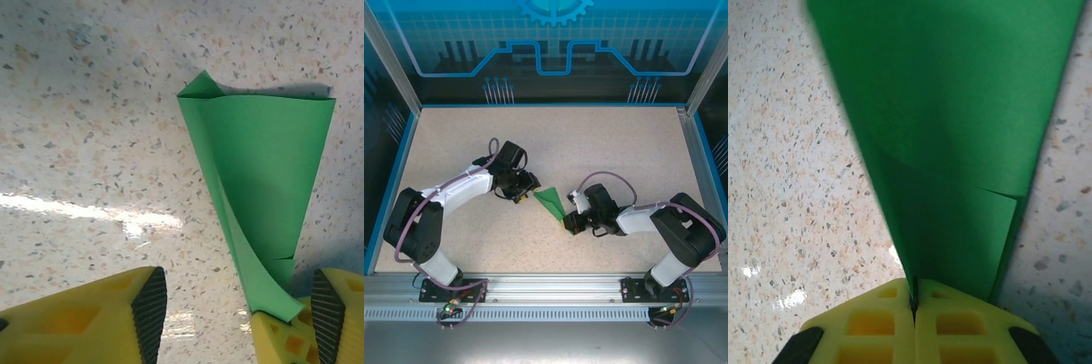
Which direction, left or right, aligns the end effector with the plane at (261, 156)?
right
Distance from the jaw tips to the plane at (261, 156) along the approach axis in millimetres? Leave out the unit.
90
